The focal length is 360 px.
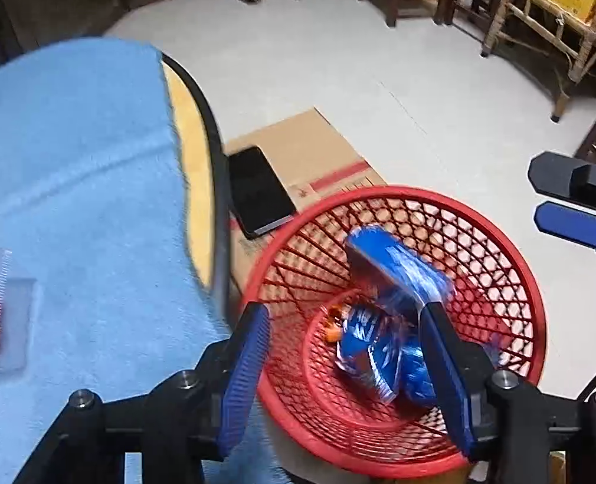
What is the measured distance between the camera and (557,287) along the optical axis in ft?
2.669

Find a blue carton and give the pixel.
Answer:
[396, 271]

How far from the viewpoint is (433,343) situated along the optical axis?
0.316ft

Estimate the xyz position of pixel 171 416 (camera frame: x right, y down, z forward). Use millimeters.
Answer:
(-27, 37, 67)

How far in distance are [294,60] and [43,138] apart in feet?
4.309

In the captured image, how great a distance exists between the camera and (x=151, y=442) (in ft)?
0.195

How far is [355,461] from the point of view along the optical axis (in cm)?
20.3

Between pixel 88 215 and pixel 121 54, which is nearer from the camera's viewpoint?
pixel 88 215

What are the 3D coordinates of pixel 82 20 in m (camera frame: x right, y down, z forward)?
(-1.353, -1.281, 1.594)

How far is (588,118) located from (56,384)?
73.93 inches

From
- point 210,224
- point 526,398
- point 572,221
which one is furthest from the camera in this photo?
point 210,224

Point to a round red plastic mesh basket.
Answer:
(490, 239)

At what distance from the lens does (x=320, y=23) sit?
1600 mm

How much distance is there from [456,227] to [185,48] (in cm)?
171.7

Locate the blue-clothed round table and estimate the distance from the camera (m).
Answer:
(48, 180), 0.290 m

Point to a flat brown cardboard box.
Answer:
(307, 150)

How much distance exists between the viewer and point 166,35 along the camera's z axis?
166.9cm

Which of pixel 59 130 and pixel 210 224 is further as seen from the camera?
pixel 59 130

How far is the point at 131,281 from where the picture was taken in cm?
23.0

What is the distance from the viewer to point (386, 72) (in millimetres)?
1345

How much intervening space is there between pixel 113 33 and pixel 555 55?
2.472 meters
